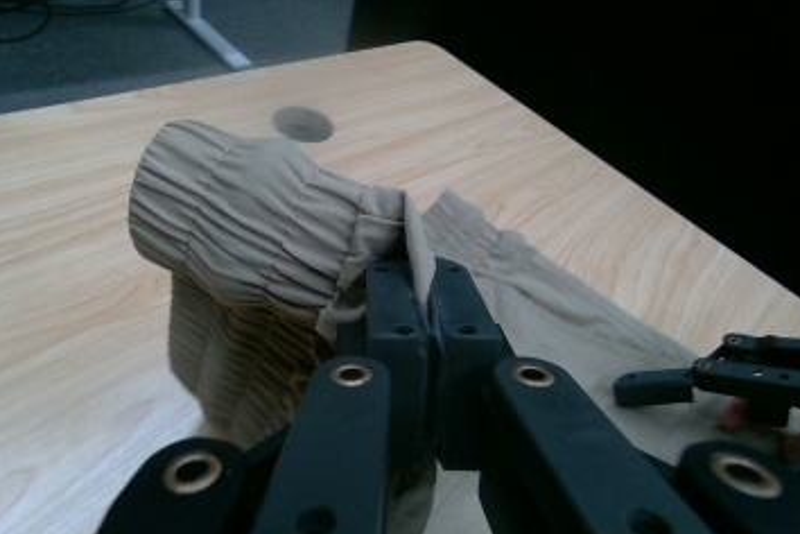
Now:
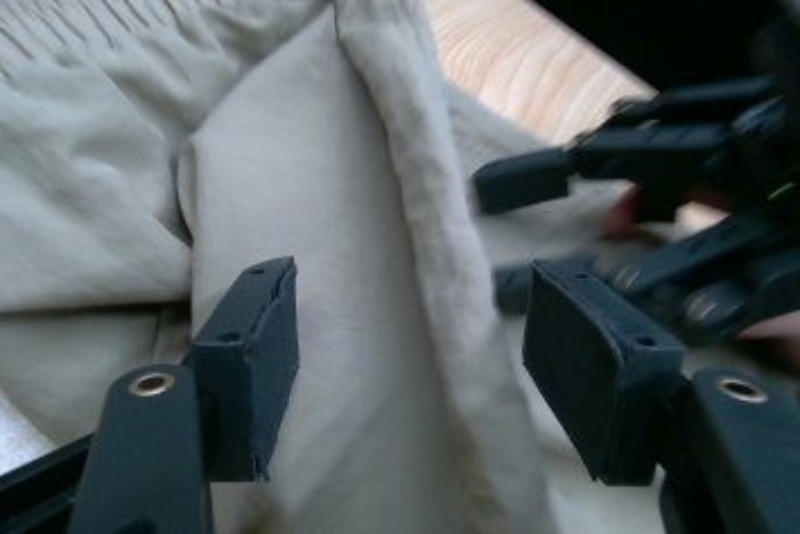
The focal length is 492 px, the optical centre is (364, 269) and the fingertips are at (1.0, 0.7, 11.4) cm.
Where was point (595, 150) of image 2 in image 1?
[711, 374]
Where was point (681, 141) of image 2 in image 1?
[783, 379]
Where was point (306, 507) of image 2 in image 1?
out of view
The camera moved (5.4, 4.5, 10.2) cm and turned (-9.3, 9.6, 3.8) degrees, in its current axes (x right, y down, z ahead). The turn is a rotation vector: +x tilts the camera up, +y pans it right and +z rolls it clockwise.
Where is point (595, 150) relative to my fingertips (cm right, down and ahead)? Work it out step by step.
Match in image 1: (711, 374)
Lens distortion: small
Without the rotation = (711, 374) rotated by (9.3, -9.6, -3.8) degrees = (598, 269)
Parallax in y = 269 - 150 = 119 px
Pixels from centre = 269 - 269 = 0 px
Depth = (focal length × move down - pixels from centre × move ahead) / parallax = (492 × 4.5 - 0 × 10.2) / 119 = (2214 - 0) / 119 = 2214 / 119 = 18.6 cm
Right of the camera = (x - centre x) × depth / focal length = (595 - 364) × 18.6 / 492 = 8.7 cm
Down from the camera = (y - centre y) × depth / focal length = (150 - 269) × 18.6 / 492 = -4.5 cm
Offset = (right, down, depth) - fingertips = (8.7, -4.5, 18.6) - (1.0, 0.7, 11.4) = (7.7, -5.2, 7.2) cm
Would closing now pinch that exact spot? no
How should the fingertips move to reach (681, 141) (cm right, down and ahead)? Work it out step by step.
Match in image 1: (783, 379)
Lens distortion: small
Without the rotation = (783, 379) rotated by (9.3, -9.6, -3.8) degrees = (655, 268)
Parallax in y = 268 - 141 = 127 px
Pixels from centre = 268 - 269 = -1 px
Depth = (focal length × move down - pixels from centre × move ahead) / parallax = (492 × 4.5 - (-1) × 10.2) / 127 = (2214 - (-10.2)) / 127 = 2224.2 / 127 = 17.5 cm
Right of the camera = (x - centre x) × depth / focal length = (681 - 364) × 17.5 / 492 = 11.3 cm
Down from the camera = (y - centre y) × depth / focal length = (141 - 269) × 17.5 / 492 = -4.6 cm
Offset = (right, down, depth) - fingertips = (11.3, -4.6, 17.5) - (1.0, 0.7, 11.4) = (10.3, -5.3, 6.1) cm
Would closing now pinch that exact spot? no
